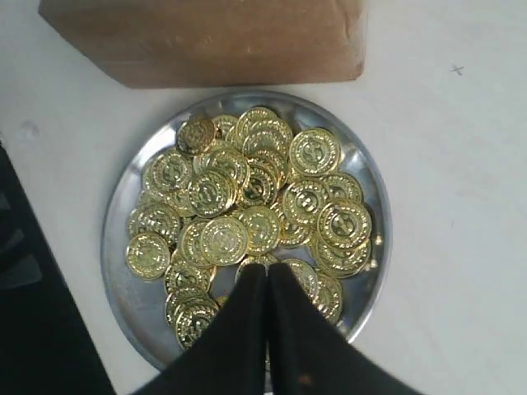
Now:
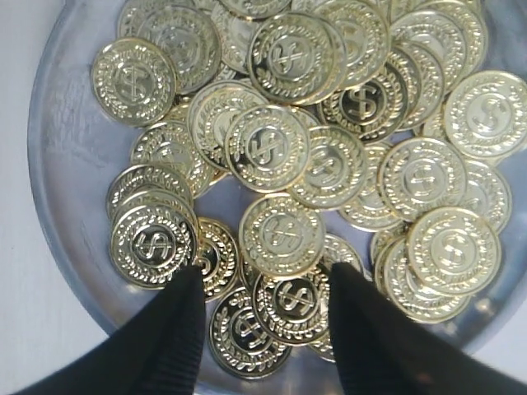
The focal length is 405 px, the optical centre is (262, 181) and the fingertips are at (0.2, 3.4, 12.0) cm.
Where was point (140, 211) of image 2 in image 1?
[183, 315]
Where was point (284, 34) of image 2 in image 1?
[199, 186]
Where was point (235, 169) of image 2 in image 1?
[215, 262]
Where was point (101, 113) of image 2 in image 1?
[142, 281]
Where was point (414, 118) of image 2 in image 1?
[282, 177]
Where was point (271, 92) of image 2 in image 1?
[210, 214]
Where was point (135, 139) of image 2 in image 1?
[163, 282]
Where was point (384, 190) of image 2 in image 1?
[293, 220]
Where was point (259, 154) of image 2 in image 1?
[222, 246]
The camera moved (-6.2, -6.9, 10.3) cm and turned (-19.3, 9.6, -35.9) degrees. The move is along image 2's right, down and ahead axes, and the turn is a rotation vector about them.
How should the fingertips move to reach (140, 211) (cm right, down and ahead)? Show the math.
In image 1: (183, 315)
Lens distortion: small
Corrected for the turn = (183, 315) rotated by (19.3, -9.6, 35.9) degrees = (92, 92)
Parallax in y = 92 − 211 = -119 px
Pixels from centre = 92 − 181 = -89 px
Depth = (focal length × move down − pixels from centre × move ahead) / parallax = (405 × (-6.9) − (-89) × 10.3) / (-119) = (-2794.5 − (-916.7)) / (-119) = -1877.8 / (-119) = 15.8 cm
Right of the camera = (x − centre x) × depth / focal length = (140 − 262) × 15.8 / 405 = -4.8 cm
Down from the camera = (y − centre y) × depth / focal length = (211 − 181) × 15.8 / 405 = 1.2 cm
Offset = (right, down, depth) − fingertips = (-4.8, 1.2, 15.8) − (0.2, 3.4, 12.0) = (-5.0, -2.2, 3.8) cm
Would closing now pinch that exact spot? no
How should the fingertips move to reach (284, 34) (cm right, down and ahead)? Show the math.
In image 1: (199, 186)
Lens distortion: small
Corrected for the turn = (199, 186) rotated by (19.3, -9.6, 35.9) degrees = (179, -15)
Parallax in x = 179 − 284 = -105 px
Pixels from centre = 179 − 262 = -83 px
Depth = (focal length × move right − pixels from centre × move ahead) / parallax = (405 × (-6.2) − (-83) × 10.3) / (-105) = (-2511 − (-854.9)) / (-105) = -1656.1 / (-105) = 15.8 cm
Right of the camera = (x − centre x) × depth / focal length = (284 − 262) × 15.8 / 405 = 0.9 cm
Down from the camera = (y − centre y) × depth / focal length = (34 − 181) × 15.8 / 405 = -5.7 cm
Offset = (right, down, depth) − fingertips = (0.9, -5.7, 15.8) − (0.2, 3.4, 12.0) = (0.7, -9.1, 3.8) cm
Would closing now pinch that exact spot? no
